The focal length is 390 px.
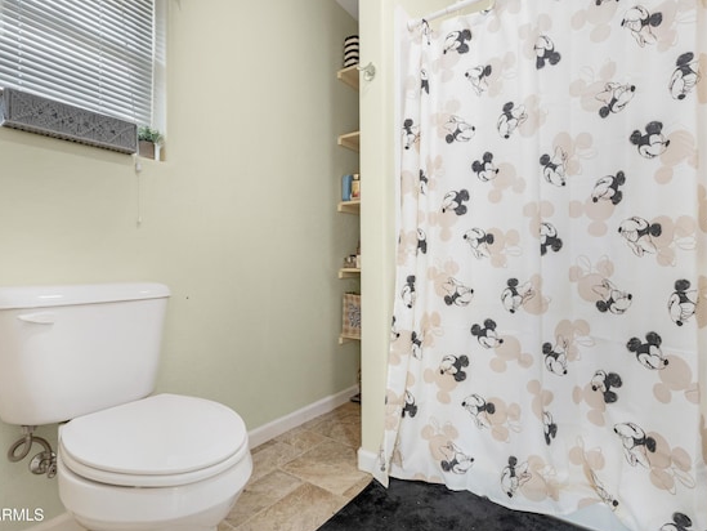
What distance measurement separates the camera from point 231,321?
170cm

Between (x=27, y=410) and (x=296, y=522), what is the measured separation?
0.85 metres

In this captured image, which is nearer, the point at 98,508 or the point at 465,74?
the point at 98,508

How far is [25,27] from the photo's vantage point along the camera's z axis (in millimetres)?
1181

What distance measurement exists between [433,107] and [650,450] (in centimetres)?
132

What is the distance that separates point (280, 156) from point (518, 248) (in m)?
1.21

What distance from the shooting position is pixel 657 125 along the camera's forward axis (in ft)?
3.51

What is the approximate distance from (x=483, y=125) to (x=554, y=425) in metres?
1.06

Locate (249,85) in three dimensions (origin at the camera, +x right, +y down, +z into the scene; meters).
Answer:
(-0.47, -0.82, 1.77)

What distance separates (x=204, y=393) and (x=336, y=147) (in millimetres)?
1476

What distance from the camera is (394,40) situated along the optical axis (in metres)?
1.55

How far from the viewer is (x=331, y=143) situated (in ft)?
7.29

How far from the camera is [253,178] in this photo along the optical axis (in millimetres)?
1793

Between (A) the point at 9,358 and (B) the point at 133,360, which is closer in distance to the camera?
(A) the point at 9,358

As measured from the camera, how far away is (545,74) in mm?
1264

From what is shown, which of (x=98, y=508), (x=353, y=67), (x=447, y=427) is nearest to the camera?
(x=98, y=508)

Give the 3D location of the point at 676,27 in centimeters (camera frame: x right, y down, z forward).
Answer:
(89, -65, 103)

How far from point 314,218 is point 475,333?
111cm

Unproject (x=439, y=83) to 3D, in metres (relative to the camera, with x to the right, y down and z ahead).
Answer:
(0.33, -0.69, 1.46)

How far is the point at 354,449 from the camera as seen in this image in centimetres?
176

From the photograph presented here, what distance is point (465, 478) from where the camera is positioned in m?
1.39

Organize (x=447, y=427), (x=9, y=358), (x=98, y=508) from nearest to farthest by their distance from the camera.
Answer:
(x=98, y=508)
(x=9, y=358)
(x=447, y=427)
